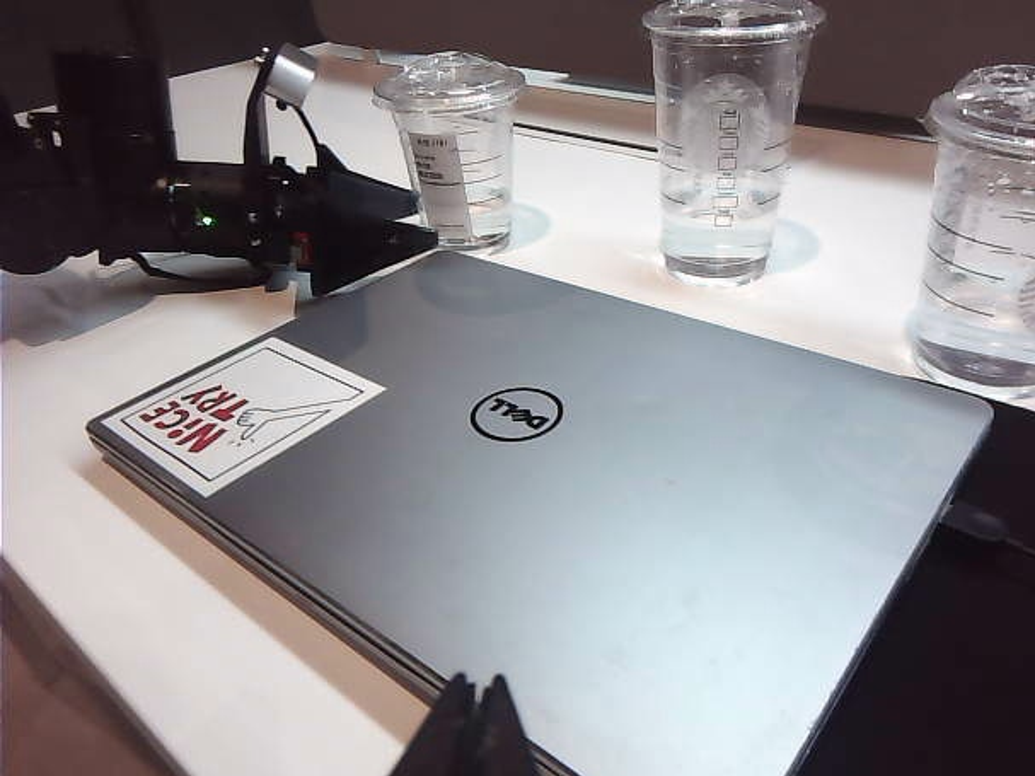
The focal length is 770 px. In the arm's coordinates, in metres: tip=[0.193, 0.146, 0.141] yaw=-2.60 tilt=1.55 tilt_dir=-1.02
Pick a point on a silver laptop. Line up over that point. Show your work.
Silver laptop: at (653, 515)
Where the gripper would land: below the image
Gap right in the image: about 0.038 m
Gap up in the image: about 0.151 m
Image right, in the arm's axes = (cos(yaw), sin(yaw)) = (cos(-2.60), sin(-2.60)) = (-0.857, -0.516)
Image up, in the arm's axes = (-sin(yaw), cos(yaw)) = (0.516, -0.857)
Move = gap right * image right + gap up * image up = 0.038 * (-0.857, -0.516) + 0.151 * (0.516, -0.857) = (0.045, -0.149) m
Goal = tip + move = (0.193, 0.146) + (0.045, -0.149) = (0.238, -0.003) m
Length of the move = sqrt(0.045^2 + (-0.149)^2) = 0.156 m
Already lined up (within 0.02 m)? 0.156 >= 0.02, so no
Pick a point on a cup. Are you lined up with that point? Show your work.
Cup: at (449, 101)
Where the gripper would land: below the image
Gap right in the image: about -0.064 m
Gap up in the image: about 0.418 m
Image right, in the arm's axes = (cos(yaw), sin(yaw)) = (cos(-2.60), sin(-2.60)) = (-0.857, -0.516)
Image up, in the arm's axes = (-sin(yaw), cos(yaw)) = (0.516, -0.857)
Move = gap right * image right + gap up * image up = -0.064 * (-0.857, -0.516) + 0.418 * (0.516, -0.857) = (0.271, -0.325) m
Goal = tip + move = (0.193, 0.146) + (0.271, -0.325) = (0.464, -0.179) m
Length of the move = sqrt(0.271^2 + (-0.325)^2) = 0.423 m
Lined up (within 0.02 m)? 0.423 >= 0.02, so no
